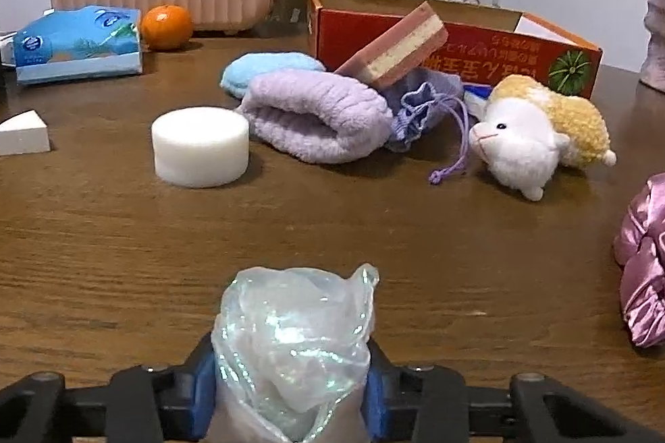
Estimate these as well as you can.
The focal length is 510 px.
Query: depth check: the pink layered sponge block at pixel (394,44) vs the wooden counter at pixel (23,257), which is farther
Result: the pink layered sponge block
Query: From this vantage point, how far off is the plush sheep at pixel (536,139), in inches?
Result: 11.4 in
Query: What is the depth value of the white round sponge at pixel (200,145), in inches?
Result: 11.2 in
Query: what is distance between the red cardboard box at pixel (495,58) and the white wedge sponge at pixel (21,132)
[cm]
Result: 44.9 cm
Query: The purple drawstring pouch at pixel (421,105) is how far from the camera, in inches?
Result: 12.7 in
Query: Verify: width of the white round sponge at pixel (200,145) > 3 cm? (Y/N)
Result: Y
